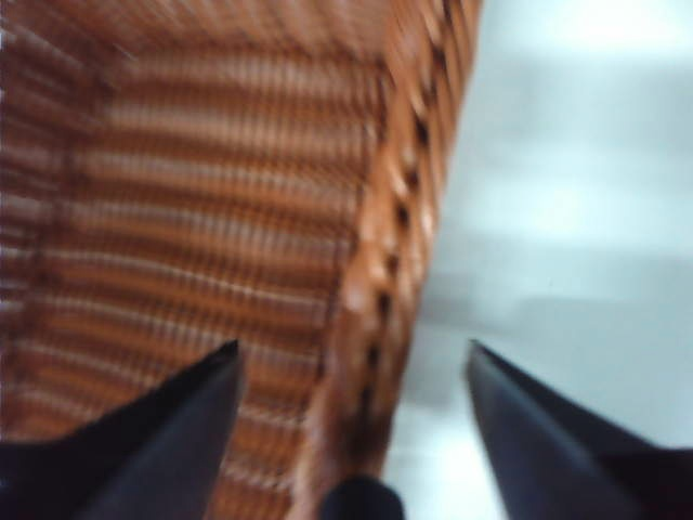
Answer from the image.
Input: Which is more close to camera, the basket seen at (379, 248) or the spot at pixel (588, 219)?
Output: the basket seen at (379, 248)
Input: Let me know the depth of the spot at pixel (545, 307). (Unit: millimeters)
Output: 171 mm from the camera.
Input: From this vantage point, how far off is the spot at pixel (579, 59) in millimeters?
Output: Around 175 mm.
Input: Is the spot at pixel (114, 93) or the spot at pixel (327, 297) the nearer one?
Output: The spot at pixel (327, 297), I think.
